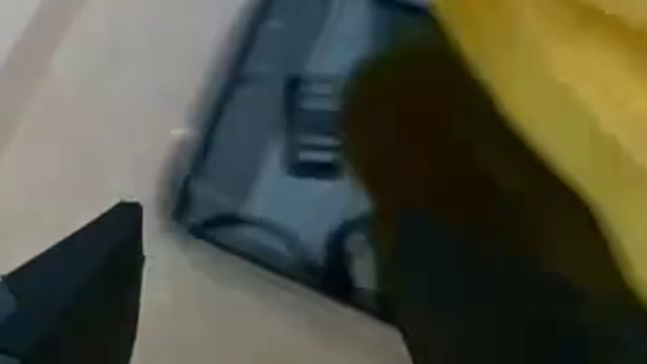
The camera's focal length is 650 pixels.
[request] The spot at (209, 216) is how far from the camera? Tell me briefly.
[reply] Roughly 150 millimetres from the viewpoint.
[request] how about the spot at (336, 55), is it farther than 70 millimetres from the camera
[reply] Yes.
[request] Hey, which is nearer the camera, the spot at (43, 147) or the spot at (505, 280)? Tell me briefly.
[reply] The spot at (505, 280) is closer to the camera.
